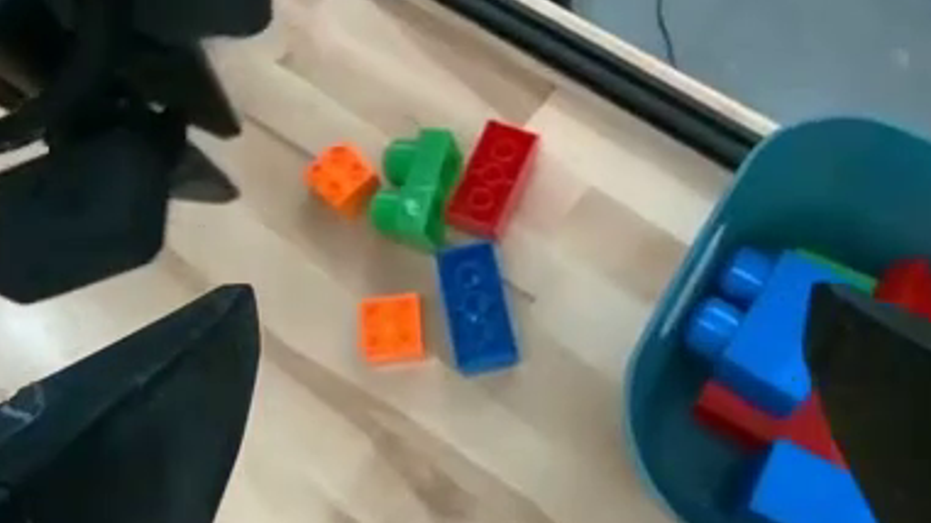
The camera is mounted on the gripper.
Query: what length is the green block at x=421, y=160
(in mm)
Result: 64
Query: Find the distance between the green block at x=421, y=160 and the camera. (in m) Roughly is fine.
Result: 0.44
